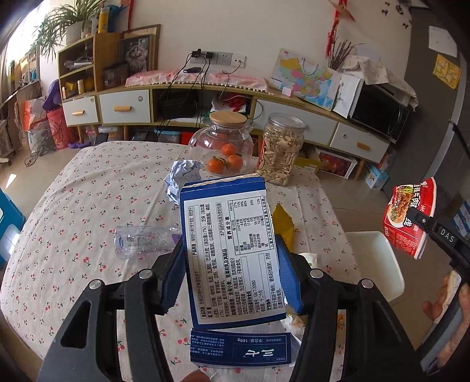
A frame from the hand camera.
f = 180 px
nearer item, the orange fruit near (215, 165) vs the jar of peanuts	the jar of peanuts
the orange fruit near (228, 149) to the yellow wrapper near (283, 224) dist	20.1 centimeters
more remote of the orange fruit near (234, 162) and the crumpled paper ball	the orange fruit
